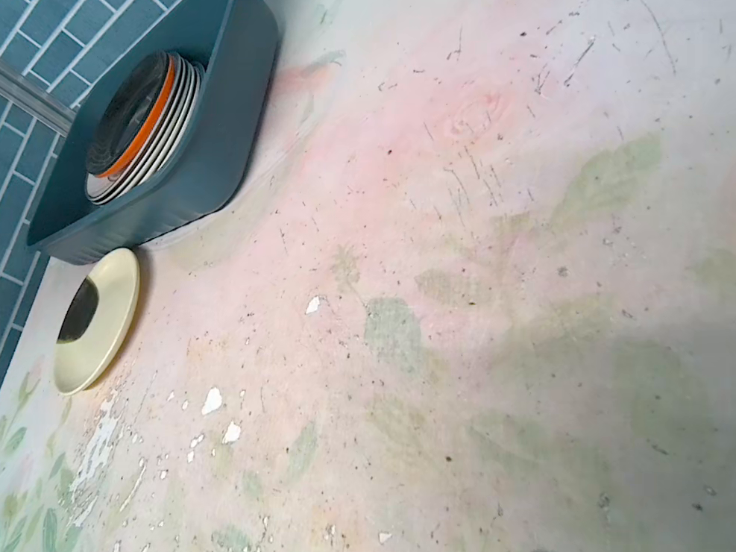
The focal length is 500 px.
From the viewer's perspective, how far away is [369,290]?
0.980 feet

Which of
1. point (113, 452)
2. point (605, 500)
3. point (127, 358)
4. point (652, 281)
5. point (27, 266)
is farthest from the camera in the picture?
point (27, 266)

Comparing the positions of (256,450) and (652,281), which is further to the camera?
(256,450)

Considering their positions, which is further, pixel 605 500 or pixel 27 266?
pixel 27 266

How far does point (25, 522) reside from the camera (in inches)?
16.88

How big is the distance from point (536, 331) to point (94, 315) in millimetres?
455

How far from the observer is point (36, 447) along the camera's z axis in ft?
1.565

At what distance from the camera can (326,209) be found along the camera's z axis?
352 millimetres

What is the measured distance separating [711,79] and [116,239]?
0.469 meters

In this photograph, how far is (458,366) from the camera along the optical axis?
24.8cm

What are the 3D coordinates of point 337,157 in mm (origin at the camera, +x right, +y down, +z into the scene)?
(-24, -79, 370)

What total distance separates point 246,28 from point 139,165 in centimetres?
15.8

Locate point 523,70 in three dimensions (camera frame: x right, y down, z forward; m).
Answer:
(0.083, -0.106, 0.303)

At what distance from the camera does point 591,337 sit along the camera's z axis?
0.727 feet

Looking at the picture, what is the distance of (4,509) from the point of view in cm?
46.5

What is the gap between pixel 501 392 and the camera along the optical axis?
0.758ft

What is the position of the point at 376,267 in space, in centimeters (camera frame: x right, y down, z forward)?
(0.3, -0.4, 30.3)

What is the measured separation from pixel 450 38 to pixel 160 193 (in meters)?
0.241

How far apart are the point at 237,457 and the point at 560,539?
0.186 m

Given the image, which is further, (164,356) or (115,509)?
(164,356)

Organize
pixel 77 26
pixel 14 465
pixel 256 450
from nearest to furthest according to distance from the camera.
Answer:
pixel 256 450 → pixel 14 465 → pixel 77 26

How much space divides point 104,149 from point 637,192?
1.679ft

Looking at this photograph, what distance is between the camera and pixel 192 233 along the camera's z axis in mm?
456
